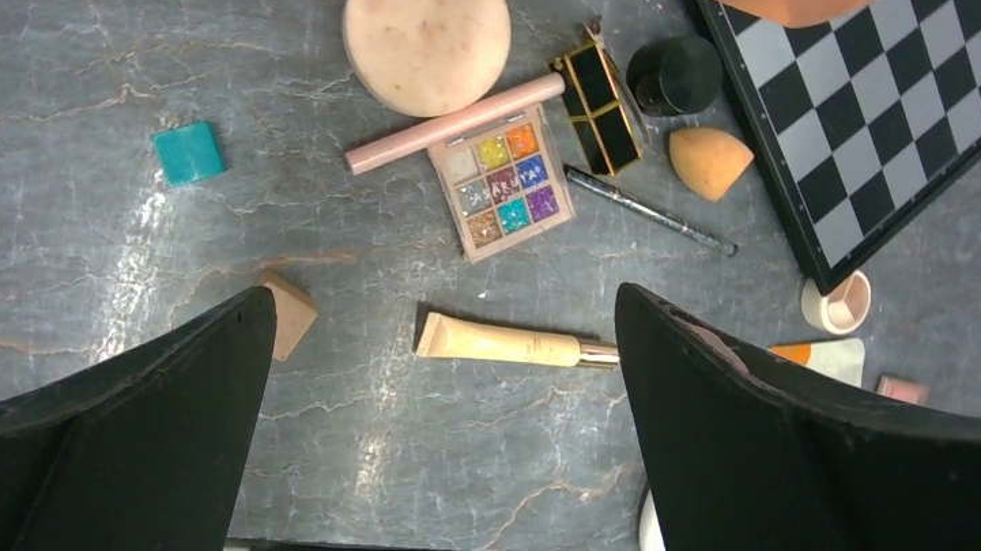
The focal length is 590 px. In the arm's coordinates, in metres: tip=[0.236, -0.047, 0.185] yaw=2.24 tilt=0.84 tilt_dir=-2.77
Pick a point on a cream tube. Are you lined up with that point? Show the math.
Cream tube: pixel (455, 339)
Going straight down, the gripper lands at: (342, 232)
Error right in the picture ≈ 0.059 m
Error up in the picture ≈ -0.062 m
Picture right, in the arm's axes = (cos(yaw), sin(yaw)) = (cos(2.24), sin(2.24)) = (-0.620, 0.784)
Picture up, in the arm's axes = (-sin(yaw), cos(yaw)) = (-0.784, -0.620)
Move = error right × picture right + error up × picture up = 0.059 × (-0.620, 0.784) + (-0.062) × (-0.784, -0.620) = (0.012, 0.085) m
New position = tip + move = (0.236, -0.047) + (0.012, 0.085) = (0.248, 0.038) m
Length of the move = √(0.012² + 0.085²) = 0.086 m
Lined up (within 0.02 m)? 0.086 ≥ 0.02, so no
